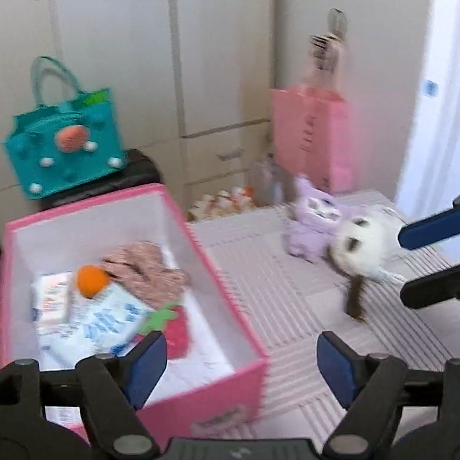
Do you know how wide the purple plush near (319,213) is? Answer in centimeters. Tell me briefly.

Width-wise, the purple plush near (319,213) comes in at 6.3 cm.

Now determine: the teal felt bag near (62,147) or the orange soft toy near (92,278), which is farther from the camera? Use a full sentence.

Seen from the camera, of the teal felt bag near (62,147) and the orange soft toy near (92,278) the further one is the teal felt bag.

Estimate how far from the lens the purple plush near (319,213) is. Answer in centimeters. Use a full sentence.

Relative to the camera, the purple plush near (319,213) sits at a depth of 49.2 cm.

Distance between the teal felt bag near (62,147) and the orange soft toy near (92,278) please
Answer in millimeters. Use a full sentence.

The teal felt bag near (62,147) and the orange soft toy near (92,278) sit about 529 mm from each other.

